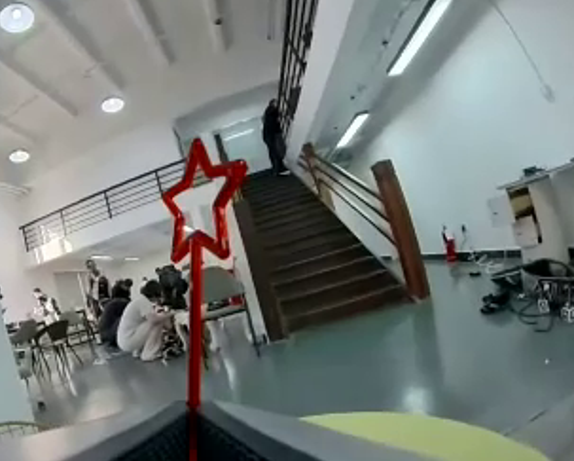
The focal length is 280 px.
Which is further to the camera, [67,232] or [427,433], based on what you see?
[67,232]

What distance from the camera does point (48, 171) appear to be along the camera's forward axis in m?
5.824

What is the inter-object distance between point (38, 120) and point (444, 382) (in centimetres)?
865.2

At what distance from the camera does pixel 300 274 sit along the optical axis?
124.62 inches

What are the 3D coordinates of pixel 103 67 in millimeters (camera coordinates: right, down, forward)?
(-3917, -3930, 5265)

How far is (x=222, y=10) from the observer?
5409 millimetres

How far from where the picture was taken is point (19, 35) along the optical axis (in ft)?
10.630

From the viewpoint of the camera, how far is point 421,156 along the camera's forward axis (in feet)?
12.755

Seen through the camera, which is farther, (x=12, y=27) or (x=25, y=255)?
(x=25, y=255)

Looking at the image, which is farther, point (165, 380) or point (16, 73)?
point (16, 73)

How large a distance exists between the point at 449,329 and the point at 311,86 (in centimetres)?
293.2

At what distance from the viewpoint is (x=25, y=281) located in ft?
16.820

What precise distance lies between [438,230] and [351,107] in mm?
2143

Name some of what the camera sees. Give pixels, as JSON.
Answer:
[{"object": "star stick", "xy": [196, 351]}]

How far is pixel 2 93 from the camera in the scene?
12.882ft

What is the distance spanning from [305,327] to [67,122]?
7.764m

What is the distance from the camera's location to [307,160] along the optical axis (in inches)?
182.80

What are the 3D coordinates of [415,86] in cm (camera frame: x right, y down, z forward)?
(164.3, -174.9, 345.8)
